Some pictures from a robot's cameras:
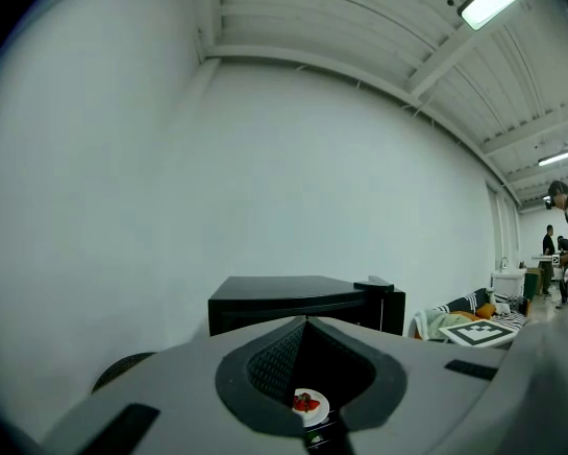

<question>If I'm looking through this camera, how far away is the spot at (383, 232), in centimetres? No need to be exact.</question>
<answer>The spot at (383, 232) lies at roughly 93 centimetres from the camera.</answer>
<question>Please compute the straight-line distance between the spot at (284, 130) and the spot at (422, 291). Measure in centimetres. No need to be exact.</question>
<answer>The real-world distance between the spot at (284, 130) and the spot at (422, 291) is approximately 158 centimetres.</answer>
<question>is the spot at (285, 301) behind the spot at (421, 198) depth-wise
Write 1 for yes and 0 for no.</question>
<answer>0</answer>
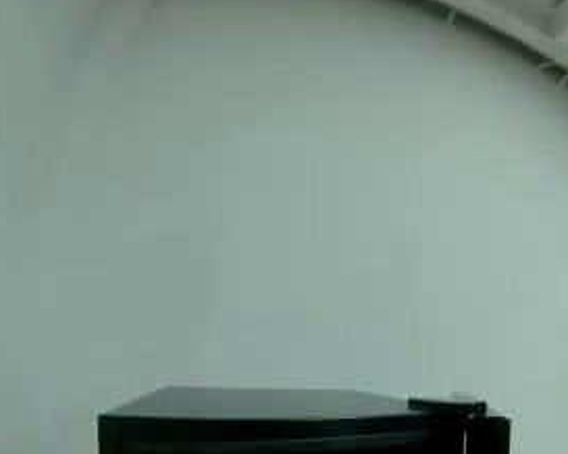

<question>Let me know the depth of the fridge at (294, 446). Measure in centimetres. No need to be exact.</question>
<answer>From the lens, the fridge at (294, 446) is about 24 centimetres away.</answer>
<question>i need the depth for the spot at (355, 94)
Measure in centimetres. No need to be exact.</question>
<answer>Looking through the camera, the spot at (355, 94) is about 113 centimetres away.</answer>
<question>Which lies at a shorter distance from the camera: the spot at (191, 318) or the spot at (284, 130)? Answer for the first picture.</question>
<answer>Of the two, the spot at (191, 318) and the spot at (284, 130), the one nearest the camera is the spot at (191, 318).</answer>
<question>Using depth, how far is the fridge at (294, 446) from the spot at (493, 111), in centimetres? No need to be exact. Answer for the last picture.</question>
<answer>The Euclidean distance from the fridge at (294, 446) to the spot at (493, 111) measures 151 centimetres.</answer>
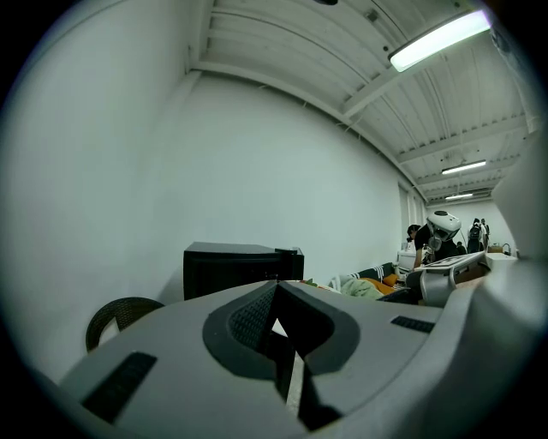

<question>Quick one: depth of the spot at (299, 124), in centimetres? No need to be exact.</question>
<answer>The camera's distance to the spot at (299, 124) comes out to 127 centimetres.</answer>
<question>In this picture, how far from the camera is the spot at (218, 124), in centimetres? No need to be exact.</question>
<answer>The spot at (218, 124) sits 92 centimetres from the camera.</answer>
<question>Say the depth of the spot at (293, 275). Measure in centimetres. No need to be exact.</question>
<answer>From the lens, the spot at (293, 275) is about 46 centimetres away.</answer>
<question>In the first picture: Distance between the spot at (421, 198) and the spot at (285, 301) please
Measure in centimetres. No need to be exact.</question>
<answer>A string stretched from the spot at (421, 198) to the spot at (285, 301) would measure 144 centimetres.</answer>
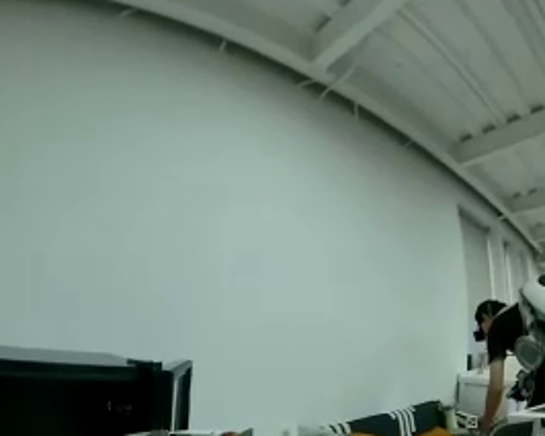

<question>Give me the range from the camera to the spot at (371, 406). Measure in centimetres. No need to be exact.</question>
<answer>From where the picture was taken, the spot at (371, 406) is about 177 centimetres away.</answer>
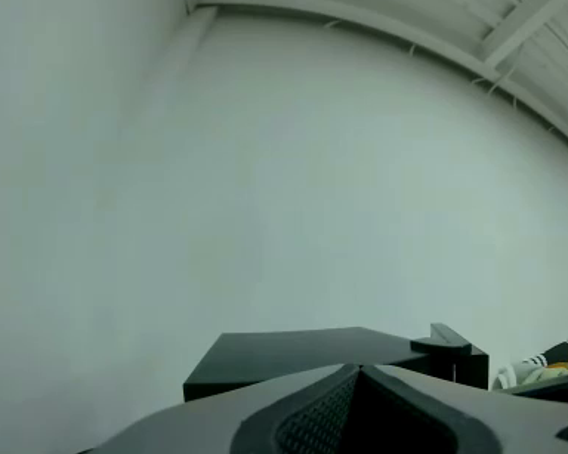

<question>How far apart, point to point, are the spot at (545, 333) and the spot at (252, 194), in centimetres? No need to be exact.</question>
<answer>The vector from the spot at (545, 333) to the spot at (252, 194) has a length of 195 centimetres.</answer>
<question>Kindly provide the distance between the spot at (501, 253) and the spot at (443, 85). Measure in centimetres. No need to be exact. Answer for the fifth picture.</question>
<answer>In the real scene, the spot at (501, 253) and the spot at (443, 85) are separated by 119 centimetres, point to point.</answer>
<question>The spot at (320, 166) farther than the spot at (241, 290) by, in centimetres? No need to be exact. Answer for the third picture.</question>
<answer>The depth of the spot at (320, 166) exceeds that of the spot at (241, 290) by 124 centimetres.</answer>
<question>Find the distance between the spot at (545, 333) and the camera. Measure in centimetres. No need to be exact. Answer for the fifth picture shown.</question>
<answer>The spot at (545, 333) lies at roughly 70 centimetres from the camera.</answer>
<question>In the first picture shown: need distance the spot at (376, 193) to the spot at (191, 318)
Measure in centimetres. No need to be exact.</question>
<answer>The spot at (376, 193) and the spot at (191, 318) are 136 centimetres apart.</answer>
